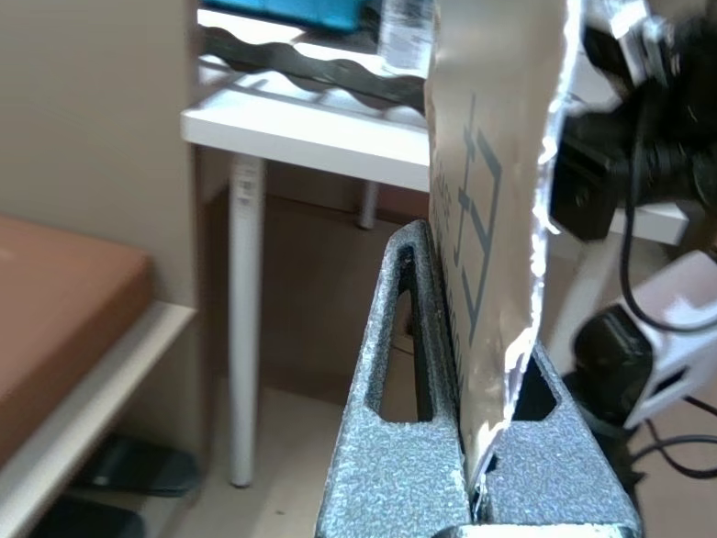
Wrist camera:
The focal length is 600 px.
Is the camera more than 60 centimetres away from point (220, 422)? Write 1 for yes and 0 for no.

1

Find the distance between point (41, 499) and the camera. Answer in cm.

roughly 58.9 centimetres

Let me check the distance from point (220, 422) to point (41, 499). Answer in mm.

roughly 576 millimetres

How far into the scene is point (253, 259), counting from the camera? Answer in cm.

roughly 84.2 centimetres

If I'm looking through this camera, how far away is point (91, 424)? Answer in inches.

roughly 26.5 inches

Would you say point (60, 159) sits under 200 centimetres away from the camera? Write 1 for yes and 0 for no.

1

